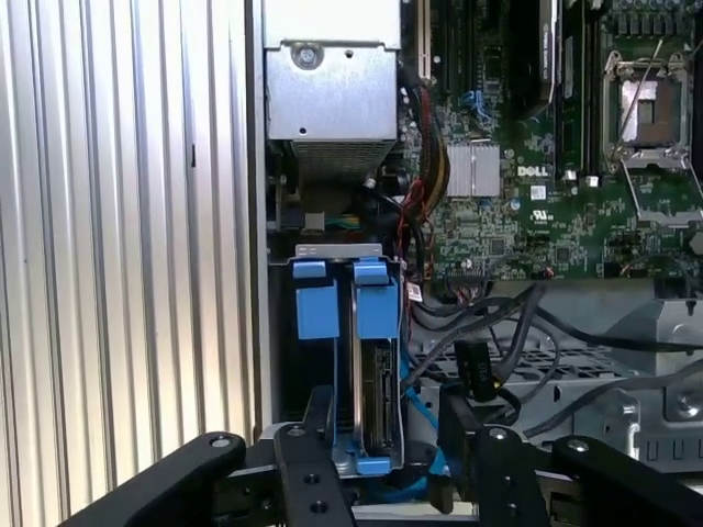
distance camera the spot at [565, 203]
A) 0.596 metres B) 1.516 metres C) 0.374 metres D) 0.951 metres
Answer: C)
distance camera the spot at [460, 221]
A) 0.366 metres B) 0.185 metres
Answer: A)
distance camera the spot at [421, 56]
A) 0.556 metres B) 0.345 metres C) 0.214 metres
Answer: B)
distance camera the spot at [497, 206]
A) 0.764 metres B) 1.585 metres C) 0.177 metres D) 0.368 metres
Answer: D)
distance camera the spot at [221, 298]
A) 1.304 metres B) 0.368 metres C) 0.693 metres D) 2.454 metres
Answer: B)
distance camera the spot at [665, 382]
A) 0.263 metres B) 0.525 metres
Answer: A)
